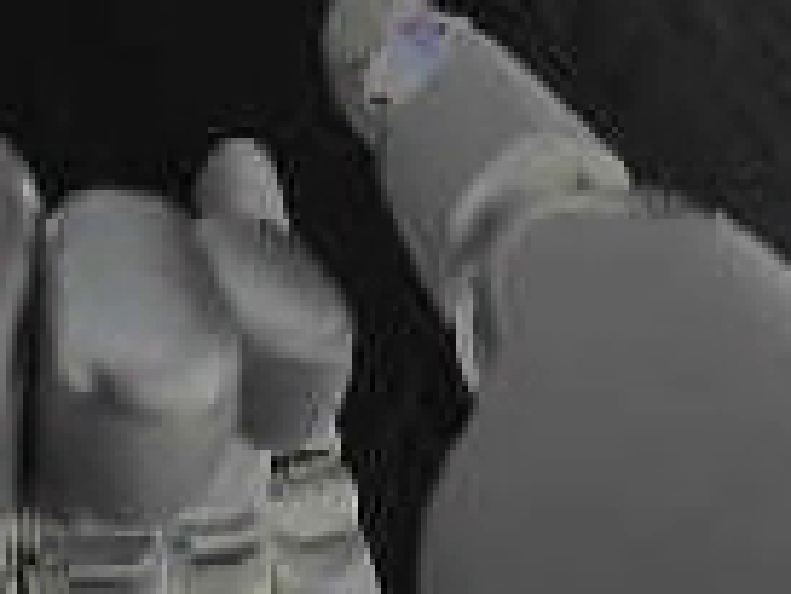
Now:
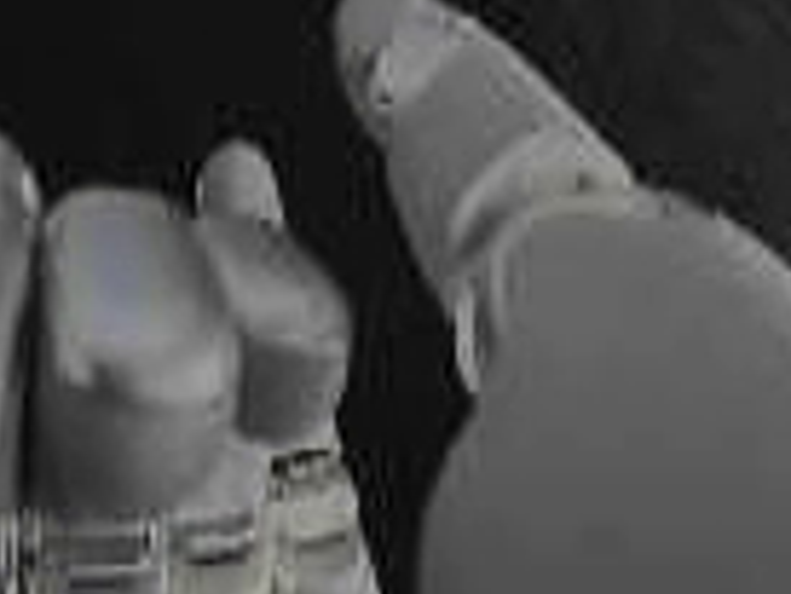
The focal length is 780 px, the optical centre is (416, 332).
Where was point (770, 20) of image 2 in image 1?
[740, 17]
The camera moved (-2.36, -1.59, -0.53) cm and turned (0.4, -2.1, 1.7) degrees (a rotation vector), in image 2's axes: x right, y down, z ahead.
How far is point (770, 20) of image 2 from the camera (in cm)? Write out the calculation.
In image 1: (740, 17)
Lens distortion: too large to triangulate
Estimated depth ≈ 152.8 cm
